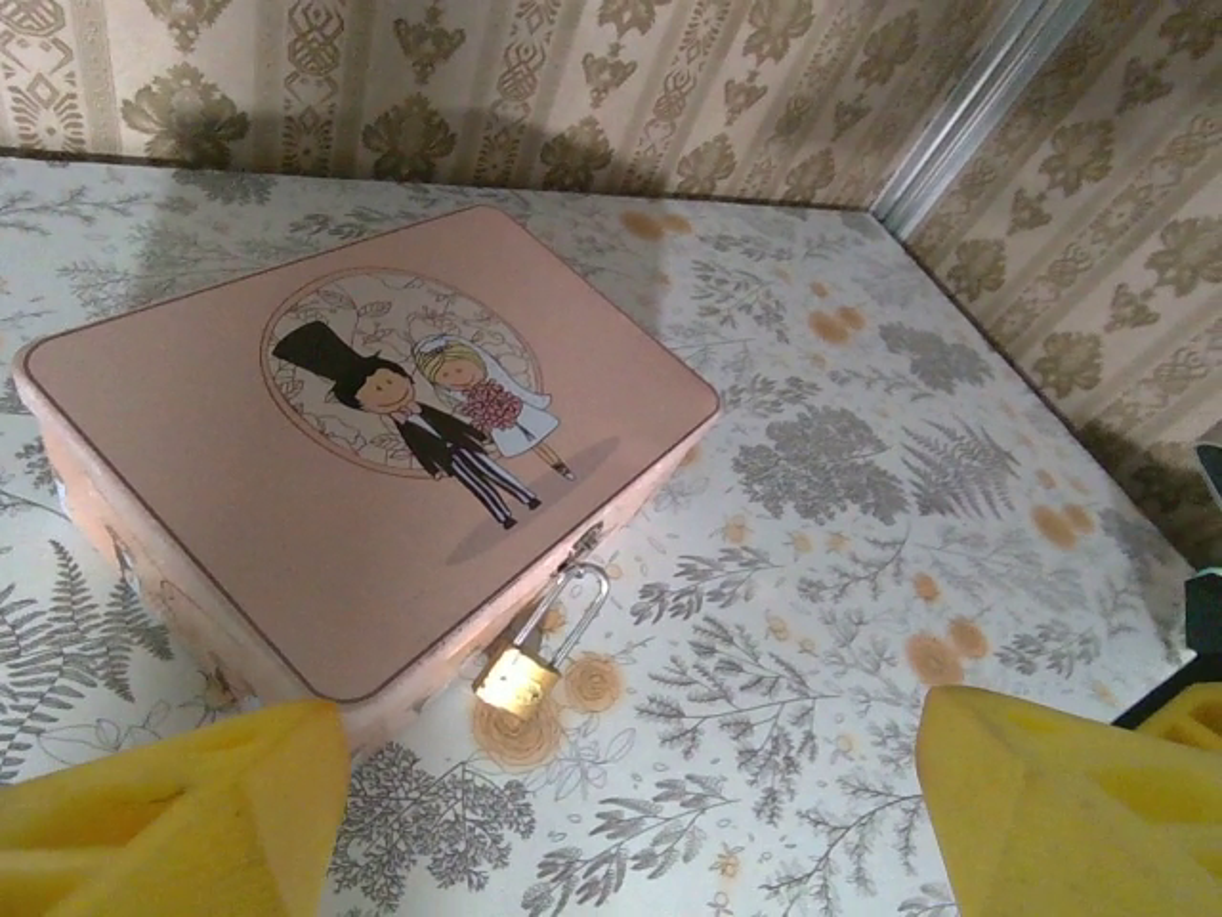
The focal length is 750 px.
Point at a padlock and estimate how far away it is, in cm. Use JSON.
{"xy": [520, 675], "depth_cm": 31.6}
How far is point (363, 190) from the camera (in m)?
0.52
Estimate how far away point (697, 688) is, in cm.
37.2
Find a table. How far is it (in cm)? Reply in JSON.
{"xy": [860, 575], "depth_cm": 46.6}
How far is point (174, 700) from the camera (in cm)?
28.2
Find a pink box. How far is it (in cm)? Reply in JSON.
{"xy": [287, 478], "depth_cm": 26.2}
